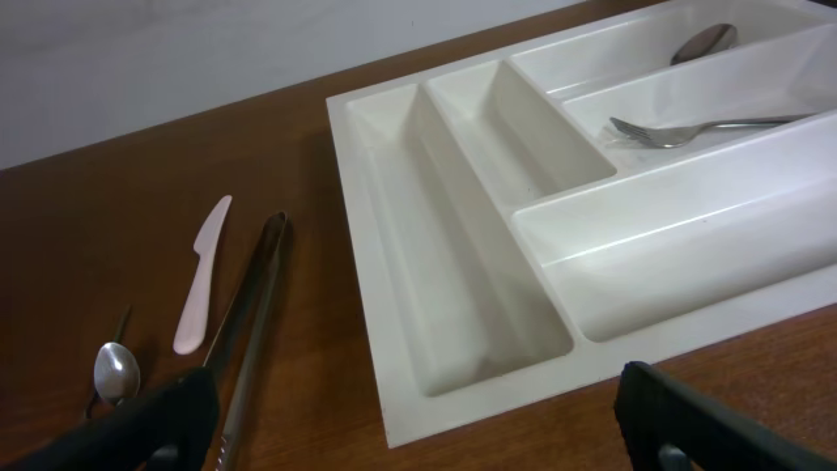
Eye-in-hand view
Operator: Suppose you stand behind the camera facing the same way. Which shoulder, right or left, is the tray at (570, 253) closer to?
Robot: right
Operator: If the image were mirrored left to right before planning, on which side, left or right, would the tray at (570, 253) appear?
Robot: left
